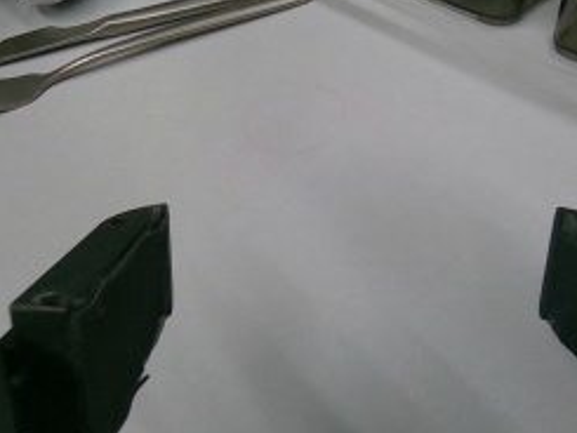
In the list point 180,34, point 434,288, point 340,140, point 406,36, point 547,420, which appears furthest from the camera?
point 180,34

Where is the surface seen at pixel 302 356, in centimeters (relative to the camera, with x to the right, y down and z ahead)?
(0.4, 3.7, 13.6)

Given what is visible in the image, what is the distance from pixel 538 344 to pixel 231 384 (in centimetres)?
7.8

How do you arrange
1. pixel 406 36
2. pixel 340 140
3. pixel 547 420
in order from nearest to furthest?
pixel 547 420, pixel 340 140, pixel 406 36

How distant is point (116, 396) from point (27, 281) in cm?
10.9

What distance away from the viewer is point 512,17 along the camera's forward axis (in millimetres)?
204

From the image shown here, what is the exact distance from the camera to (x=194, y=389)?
13.5 cm

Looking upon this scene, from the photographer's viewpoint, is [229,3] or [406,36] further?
[229,3]

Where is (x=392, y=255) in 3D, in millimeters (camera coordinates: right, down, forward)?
(30, 11, 150)

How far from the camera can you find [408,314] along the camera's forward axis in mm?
138

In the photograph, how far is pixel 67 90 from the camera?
229mm

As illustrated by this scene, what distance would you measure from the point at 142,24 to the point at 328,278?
169 mm

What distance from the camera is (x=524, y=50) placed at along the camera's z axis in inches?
7.70

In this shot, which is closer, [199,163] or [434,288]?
[434,288]

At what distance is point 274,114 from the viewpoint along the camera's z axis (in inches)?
7.75

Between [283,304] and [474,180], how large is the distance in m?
0.072

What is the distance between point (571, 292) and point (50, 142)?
19.4 centimetres

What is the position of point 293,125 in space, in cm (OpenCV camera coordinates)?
(0.2, -3.4, 19.1)

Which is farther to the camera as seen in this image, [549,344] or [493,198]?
[493,198]

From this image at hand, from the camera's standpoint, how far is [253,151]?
18.6 centimetres

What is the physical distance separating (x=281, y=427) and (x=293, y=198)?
72 mm

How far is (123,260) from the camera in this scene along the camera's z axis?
0.076 meters

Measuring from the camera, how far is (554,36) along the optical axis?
0.192 metres
